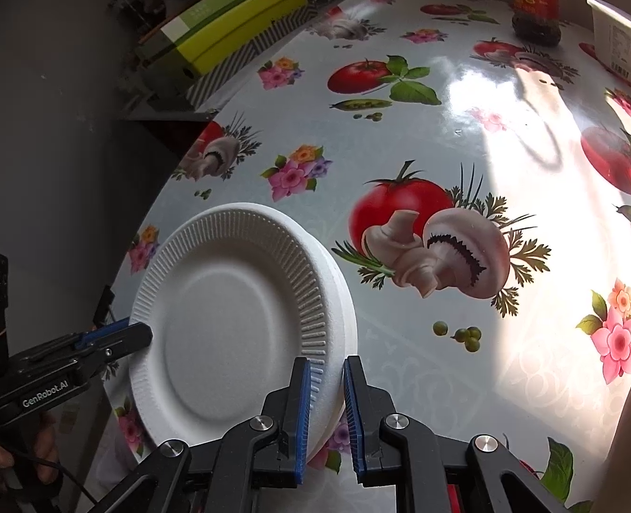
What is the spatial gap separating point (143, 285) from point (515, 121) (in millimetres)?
313

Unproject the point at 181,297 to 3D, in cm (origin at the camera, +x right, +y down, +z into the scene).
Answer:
(-9.8, 2.7, 19.4)

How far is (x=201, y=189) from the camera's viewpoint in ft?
0.887

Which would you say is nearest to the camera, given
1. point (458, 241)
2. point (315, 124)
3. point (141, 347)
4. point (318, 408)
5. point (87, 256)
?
point (318, 408)

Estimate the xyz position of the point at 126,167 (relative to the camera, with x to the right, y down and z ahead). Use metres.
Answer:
(-0.674, -0.341, 0.853)

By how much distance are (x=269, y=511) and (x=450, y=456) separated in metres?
0.128

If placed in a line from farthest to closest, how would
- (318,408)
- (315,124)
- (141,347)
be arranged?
(315,124), (141,347), (318,408)

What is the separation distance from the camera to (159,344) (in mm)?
186

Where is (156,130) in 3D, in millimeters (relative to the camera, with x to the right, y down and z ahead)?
(-577, -477, 877)

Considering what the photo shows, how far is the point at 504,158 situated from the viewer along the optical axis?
0.157m

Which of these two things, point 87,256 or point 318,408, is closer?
point 318,408

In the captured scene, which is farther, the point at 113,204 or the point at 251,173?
the point at 113,204

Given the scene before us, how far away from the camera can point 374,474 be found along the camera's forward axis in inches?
2.32

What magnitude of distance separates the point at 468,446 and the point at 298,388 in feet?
0.197

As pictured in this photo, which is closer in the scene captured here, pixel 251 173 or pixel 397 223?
pixel 397 223

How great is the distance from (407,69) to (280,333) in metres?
0.268

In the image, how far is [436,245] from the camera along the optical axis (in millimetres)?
153

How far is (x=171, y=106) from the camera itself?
0.437 meters

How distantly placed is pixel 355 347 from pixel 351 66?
29.1cm

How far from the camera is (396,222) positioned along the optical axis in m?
0.169

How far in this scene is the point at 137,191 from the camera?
91.9 cm

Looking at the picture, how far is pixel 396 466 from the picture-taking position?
0.059m

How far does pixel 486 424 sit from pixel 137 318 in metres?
0.239
